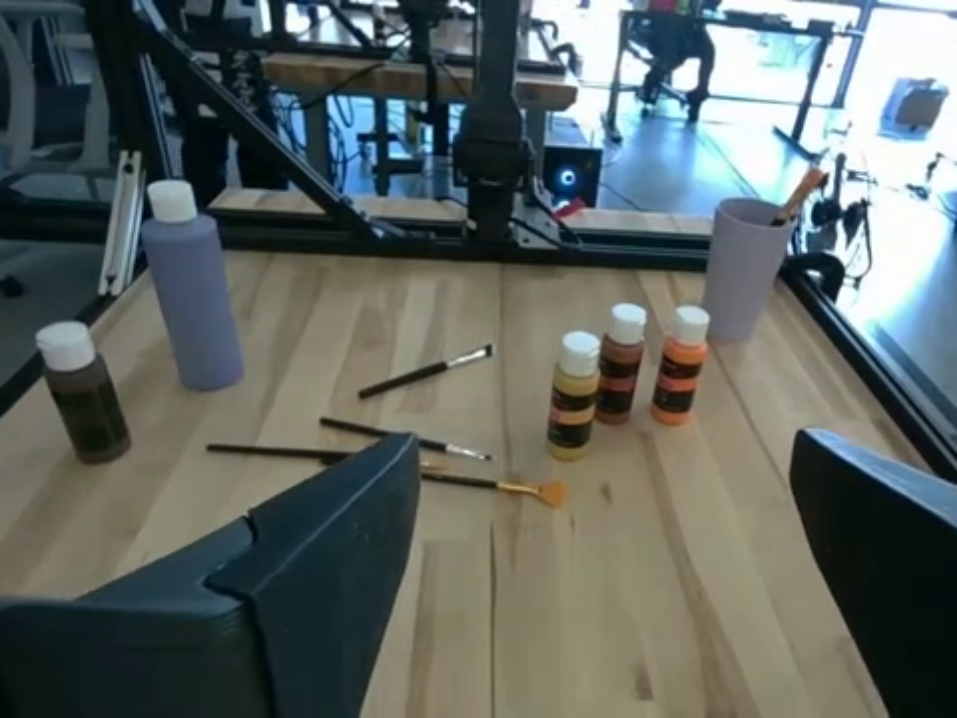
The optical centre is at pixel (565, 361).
Identify the purple cup and give its position relative to the camera as x, y, z in cm, using the axes x right, y down, z forward. 17.6, -10.3, 60.6
